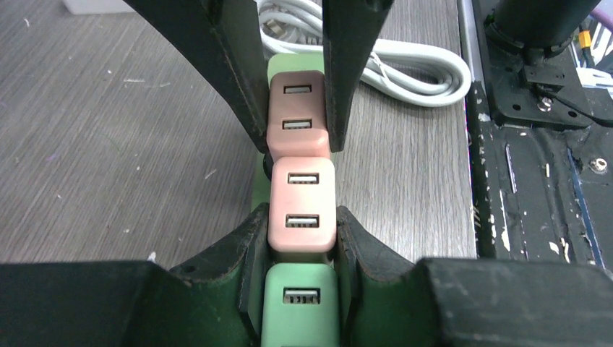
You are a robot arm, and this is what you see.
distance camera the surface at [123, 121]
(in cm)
Around 23.2 cm.
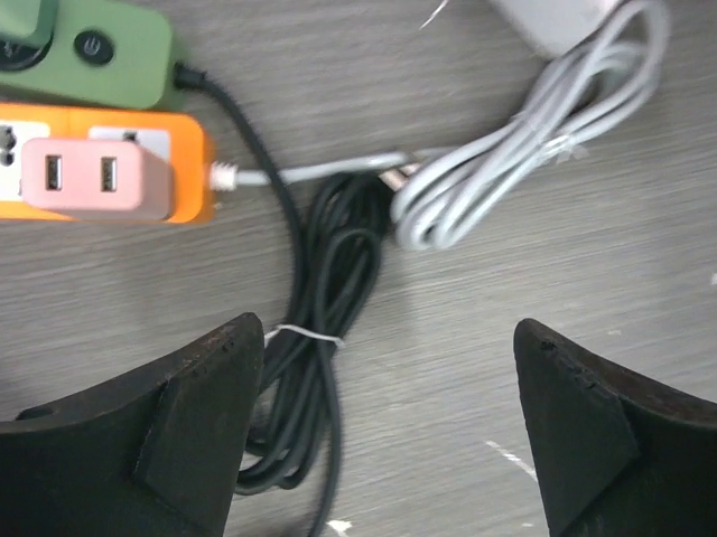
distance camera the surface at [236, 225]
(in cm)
Around 25.7 cm.
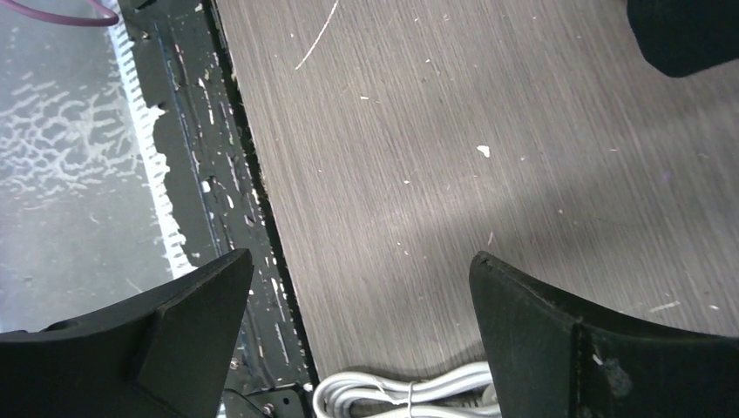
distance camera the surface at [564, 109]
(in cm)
Around 25.7 cm.
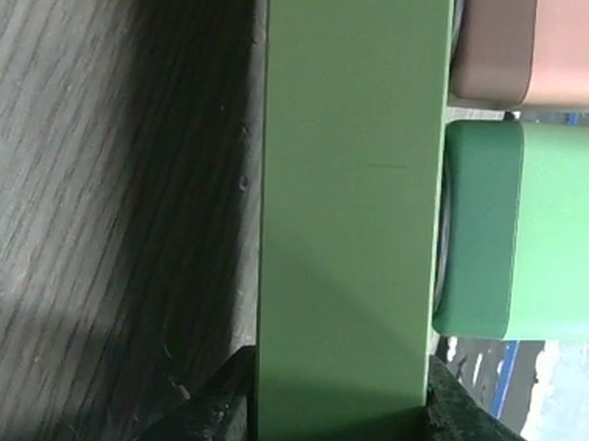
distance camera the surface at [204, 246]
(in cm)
Around 14.1 cm.
